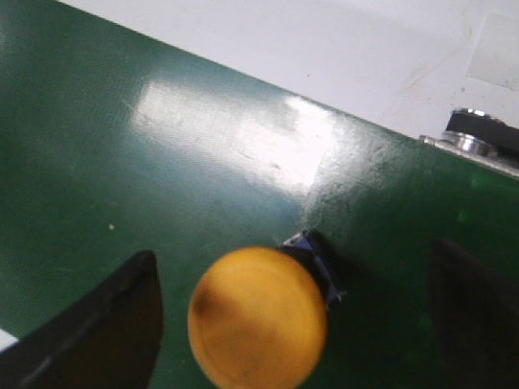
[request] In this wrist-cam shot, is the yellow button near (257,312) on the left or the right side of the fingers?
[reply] left
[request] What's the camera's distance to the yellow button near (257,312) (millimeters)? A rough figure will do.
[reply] 114
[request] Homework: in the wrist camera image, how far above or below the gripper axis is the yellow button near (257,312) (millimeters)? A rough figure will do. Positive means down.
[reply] 5
